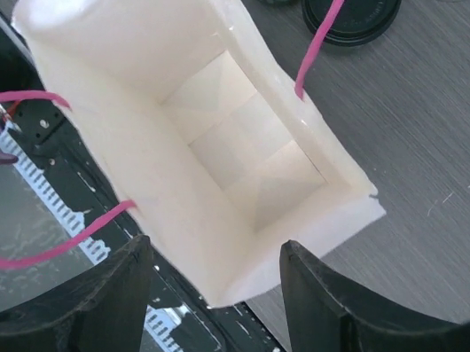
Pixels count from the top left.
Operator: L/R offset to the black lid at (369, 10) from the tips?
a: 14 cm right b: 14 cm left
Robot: a
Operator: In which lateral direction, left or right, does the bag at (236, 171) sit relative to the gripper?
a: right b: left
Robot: a
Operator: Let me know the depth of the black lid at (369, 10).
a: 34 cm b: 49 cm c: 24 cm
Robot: a
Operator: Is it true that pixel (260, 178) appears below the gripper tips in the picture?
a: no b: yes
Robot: a
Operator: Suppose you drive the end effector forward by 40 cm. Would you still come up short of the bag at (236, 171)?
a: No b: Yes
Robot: a
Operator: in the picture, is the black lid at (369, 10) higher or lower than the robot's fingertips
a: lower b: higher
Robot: b
